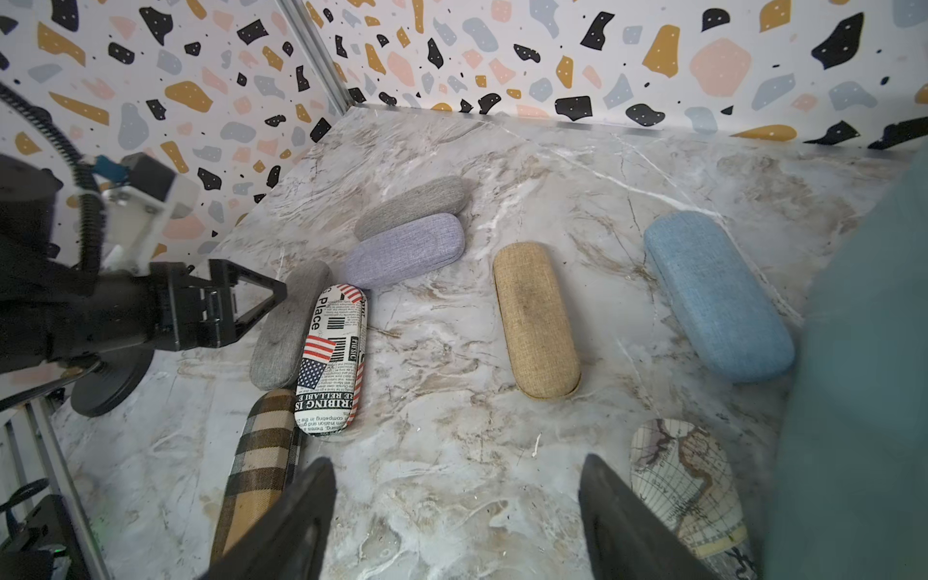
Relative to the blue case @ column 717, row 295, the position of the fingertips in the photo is lower.
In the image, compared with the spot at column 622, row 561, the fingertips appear higher.
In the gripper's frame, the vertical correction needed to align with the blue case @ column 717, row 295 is 0.03 m down.
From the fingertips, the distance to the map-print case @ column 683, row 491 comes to 0.19 m.
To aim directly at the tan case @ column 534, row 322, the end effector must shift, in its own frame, down.
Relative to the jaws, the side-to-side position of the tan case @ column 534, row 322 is 0.07 m right.
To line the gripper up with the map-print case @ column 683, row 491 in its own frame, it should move 0.14 m right and 0.11 m down.
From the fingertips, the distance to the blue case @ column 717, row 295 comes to 0.27 m.
